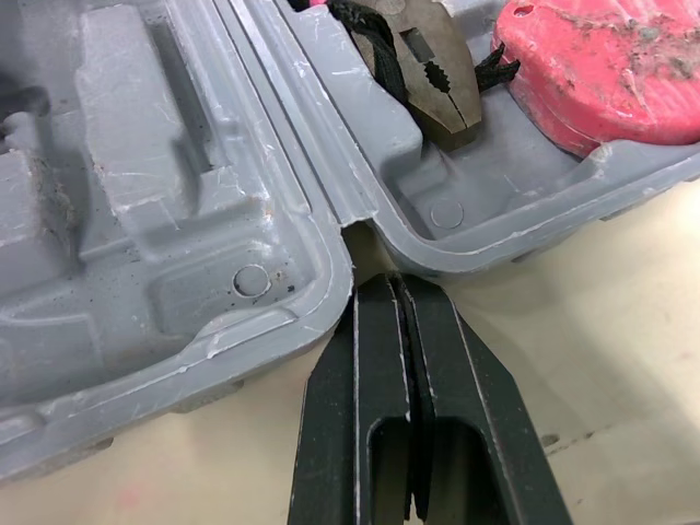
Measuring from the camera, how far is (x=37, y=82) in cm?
11.1

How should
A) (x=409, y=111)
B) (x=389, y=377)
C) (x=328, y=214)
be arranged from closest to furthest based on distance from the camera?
(x=389, y=377) → (x=328, y=214) → (x=409, y=111)

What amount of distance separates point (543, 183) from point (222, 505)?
0.332ft

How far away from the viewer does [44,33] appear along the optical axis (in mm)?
119

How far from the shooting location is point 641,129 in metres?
0.09

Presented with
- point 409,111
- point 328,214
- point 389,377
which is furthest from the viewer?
point 409,111

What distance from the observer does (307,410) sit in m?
0.06

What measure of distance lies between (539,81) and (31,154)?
11.8cm

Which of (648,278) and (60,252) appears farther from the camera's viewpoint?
(648,278)

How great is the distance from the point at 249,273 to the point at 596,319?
0.277ft

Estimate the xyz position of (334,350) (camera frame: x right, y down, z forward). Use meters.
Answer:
(-0.003, 0.015, 0.071)

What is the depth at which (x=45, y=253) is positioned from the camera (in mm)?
87

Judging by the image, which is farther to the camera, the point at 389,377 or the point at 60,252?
the point at 60,252

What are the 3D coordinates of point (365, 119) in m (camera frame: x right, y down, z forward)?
(0.003, -0.032, 0.095)

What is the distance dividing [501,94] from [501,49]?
1.1 cm

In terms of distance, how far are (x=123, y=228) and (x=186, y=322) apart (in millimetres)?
27

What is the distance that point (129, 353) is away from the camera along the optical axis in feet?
0.28

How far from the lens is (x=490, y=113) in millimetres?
112

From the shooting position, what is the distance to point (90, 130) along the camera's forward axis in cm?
9.4

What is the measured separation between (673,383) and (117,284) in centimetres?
12.9

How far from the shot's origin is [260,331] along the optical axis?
0.235 ft

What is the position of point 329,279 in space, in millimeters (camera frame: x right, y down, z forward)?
(-4, 3, 78)

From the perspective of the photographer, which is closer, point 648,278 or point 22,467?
point 22,467
